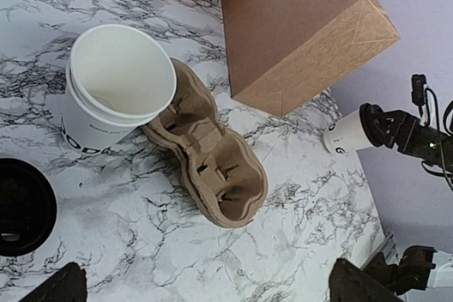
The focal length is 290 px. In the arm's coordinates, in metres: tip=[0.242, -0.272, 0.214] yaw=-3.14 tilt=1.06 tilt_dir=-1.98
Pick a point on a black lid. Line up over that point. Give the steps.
Black lid: at (7, 201)
Spot straight below the gripper: (85, 270)
Offset right in the picture ≈ -0.085 m
Offset up in the picture ≈ 0.052 m
Picture right, in the arm's axes = (cos(yaw), sin(yaw)) = (cos(-3.14), sin(-3.14)) = (-1.000, -0.002)
Picture up, in the arm's axes = (-sin(yaw), cos(yaw)) = (0.002, -1.000)
Move = offset right * picture right + offset up * picture up = -0.085 * (-1.000, -0.002) + 0.052 * (0.002, -1.000) = (0.085, -0.052) m
New position = tip + move = (0.242, -0.272) + (0.085, -0.052) = (0.327, -0.324) m
Length of the move = sqrt(0.085^2 + (-0.052)^2) = 0.100 m
Lined up already (within 0.02 m)? 0.100 >= 0.02, so no
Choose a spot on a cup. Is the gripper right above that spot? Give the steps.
Cup: at (119, 72)
Spot straight below the gripper: (85, 270)
Offset right in the picture ≈ -0.013 m, ignoring height (the point only appears right of the landing spot because of the viewpoint)
Offset up in the picture ≈ 0.169 m
Picture right, in the arm's axes = (cos(yaw), sin(yaw)) = (cos(-3.14), sin(-3.14)) = (-1.000, -0.002)
Picture up, in the arm's axes = (-sin(yaw), cos(yaw)) = (0.002, -1.000)
Move = offset right * picture right + offset up * picture up = -0.013 * (-1.000, -0.002) + 0.169 * (0.002, -1.000) = (0.013, -0.169) m
New position = tip + move = (0.242, -0.272) + (0.013, -0.169) = (0.255, -0.441) m
Length of the move = sqrt(0.013^2 + (-0.169)^2) = 0.169 m
Lined up (within 0.02 m)? 0.169 >= 0.02, so no
